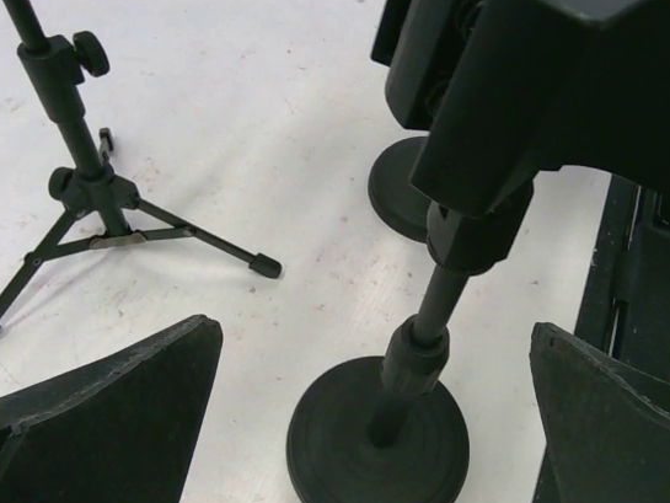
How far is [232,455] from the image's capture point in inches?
12.40

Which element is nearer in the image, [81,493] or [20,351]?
[81,493]

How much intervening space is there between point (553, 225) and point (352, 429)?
0.247 meters

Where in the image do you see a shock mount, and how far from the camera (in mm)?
[659,80], 81 mm

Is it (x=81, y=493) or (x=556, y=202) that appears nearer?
(x=81, y=493)

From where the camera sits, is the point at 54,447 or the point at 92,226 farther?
the point at 92,226

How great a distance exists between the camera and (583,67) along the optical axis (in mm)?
73

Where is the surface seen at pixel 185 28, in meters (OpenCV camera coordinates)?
(-0.148, -0.223, 0.557)

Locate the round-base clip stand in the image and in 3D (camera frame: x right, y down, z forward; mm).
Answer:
[376, 449], at (25, 116, 307)

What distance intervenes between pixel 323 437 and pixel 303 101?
1.034ft

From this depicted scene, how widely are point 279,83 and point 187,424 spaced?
17.20 inches

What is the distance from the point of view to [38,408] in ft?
0.282

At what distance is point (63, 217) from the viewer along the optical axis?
13.41 inches

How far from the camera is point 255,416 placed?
0.329m

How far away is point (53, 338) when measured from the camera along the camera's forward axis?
35.4 cm

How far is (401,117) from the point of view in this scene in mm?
100

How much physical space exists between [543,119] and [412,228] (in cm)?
33.4

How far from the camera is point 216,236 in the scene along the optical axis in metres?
0.409

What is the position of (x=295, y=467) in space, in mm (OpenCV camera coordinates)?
(-22, 124, 304)
